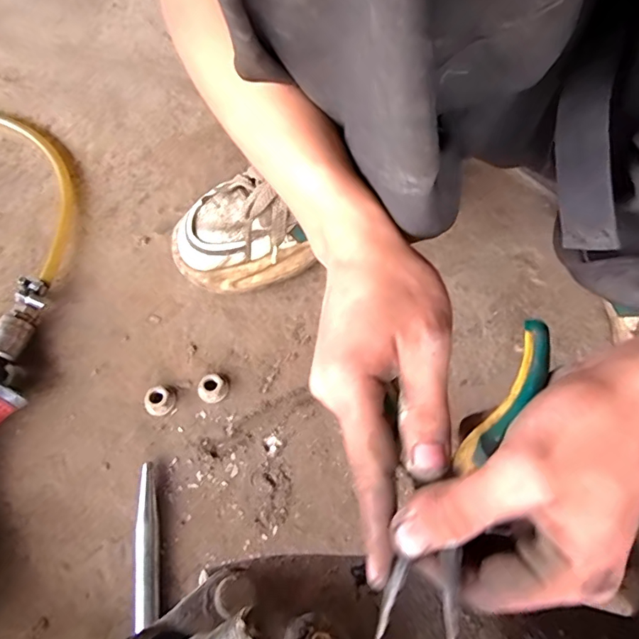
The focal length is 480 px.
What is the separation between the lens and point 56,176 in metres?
0.512

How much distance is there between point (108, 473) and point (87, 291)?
0.174m

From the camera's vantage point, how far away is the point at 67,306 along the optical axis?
0.444 m

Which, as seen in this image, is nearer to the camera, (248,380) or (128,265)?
(248,380)

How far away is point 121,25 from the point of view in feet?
2.119

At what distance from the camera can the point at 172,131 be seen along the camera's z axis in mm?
547

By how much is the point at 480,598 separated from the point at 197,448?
25.2 cm

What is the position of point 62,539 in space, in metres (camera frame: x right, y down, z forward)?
(-0.191, 0.163, 0.355)

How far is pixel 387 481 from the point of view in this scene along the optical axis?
0.204 meters

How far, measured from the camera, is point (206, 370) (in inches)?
16.29

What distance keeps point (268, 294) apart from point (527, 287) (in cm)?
24.1

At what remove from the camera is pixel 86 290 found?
1.477 feet

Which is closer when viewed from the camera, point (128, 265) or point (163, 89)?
point (128, 265)

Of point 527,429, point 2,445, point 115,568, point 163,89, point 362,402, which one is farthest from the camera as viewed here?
point 163,89

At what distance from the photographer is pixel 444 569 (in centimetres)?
19.3

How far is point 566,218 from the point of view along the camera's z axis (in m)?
0.236

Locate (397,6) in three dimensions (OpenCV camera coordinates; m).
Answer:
(0.020, -0.078, 0.119)

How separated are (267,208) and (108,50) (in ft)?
1.367

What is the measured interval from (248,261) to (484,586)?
303 mm

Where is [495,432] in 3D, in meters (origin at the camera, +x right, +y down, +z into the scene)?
(0.079, 0.050, 0.215)

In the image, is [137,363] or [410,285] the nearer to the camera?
[410,285]

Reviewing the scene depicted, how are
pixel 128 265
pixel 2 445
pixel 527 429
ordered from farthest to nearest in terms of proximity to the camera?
pixel 128 265, pixel 2 445, pixel 527 429

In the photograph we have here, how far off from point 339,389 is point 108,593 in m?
0.259
